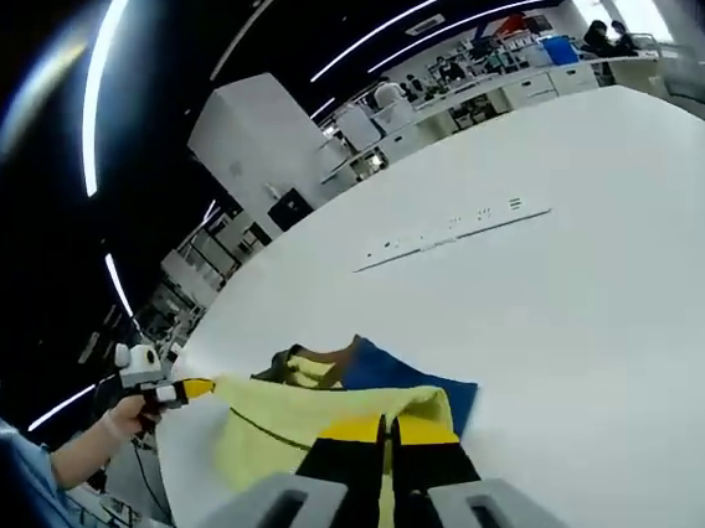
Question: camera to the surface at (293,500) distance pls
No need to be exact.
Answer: 0.05 meters

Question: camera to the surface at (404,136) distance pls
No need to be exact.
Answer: 1.90 meters

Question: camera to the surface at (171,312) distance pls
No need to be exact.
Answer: 4.73 meters

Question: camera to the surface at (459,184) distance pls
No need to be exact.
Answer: 0.41 meters

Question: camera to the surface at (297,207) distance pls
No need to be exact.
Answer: 2.55 meters

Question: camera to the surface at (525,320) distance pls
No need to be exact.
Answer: 0.16 meters

